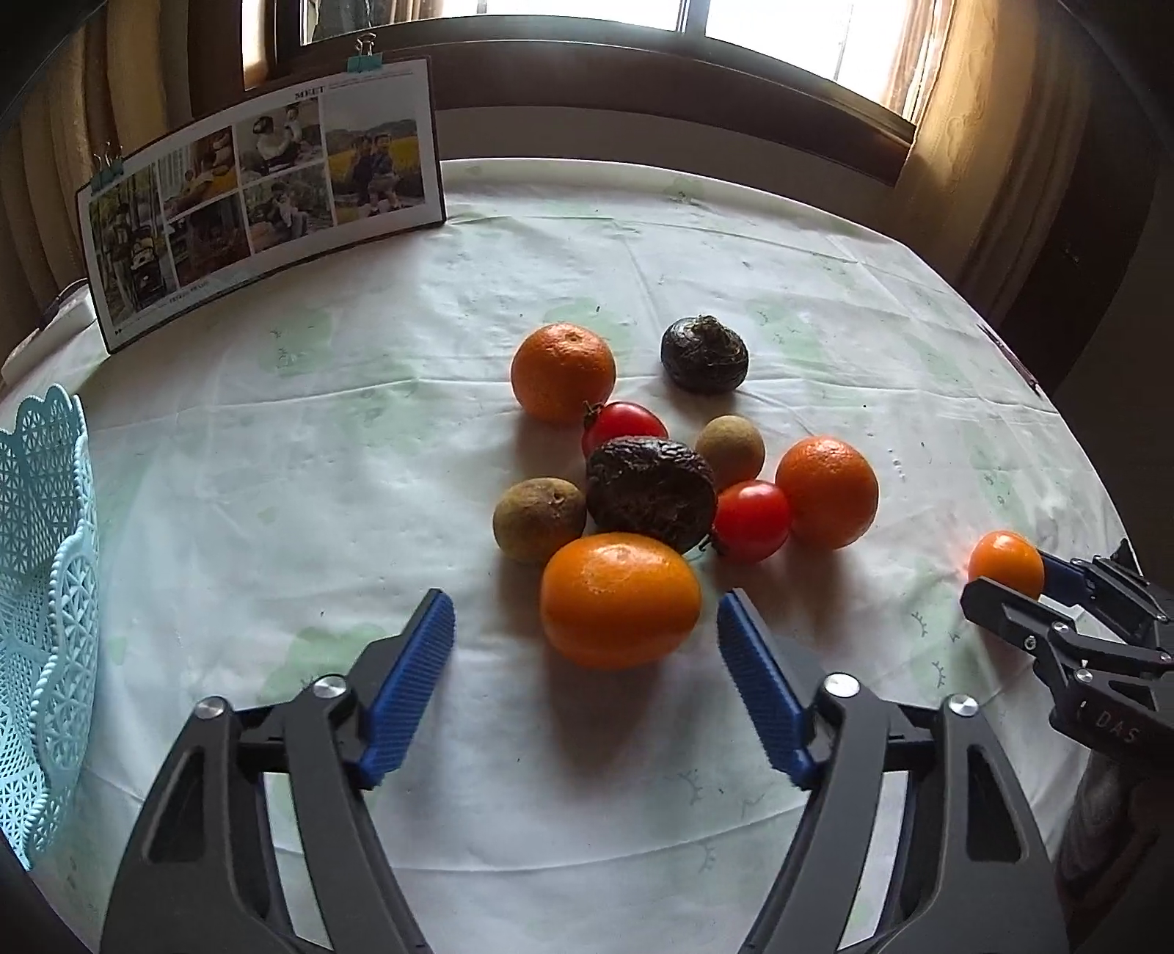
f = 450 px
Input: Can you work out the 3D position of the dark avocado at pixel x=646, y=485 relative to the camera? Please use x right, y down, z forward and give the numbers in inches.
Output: 0.6, 0.0, 4.6
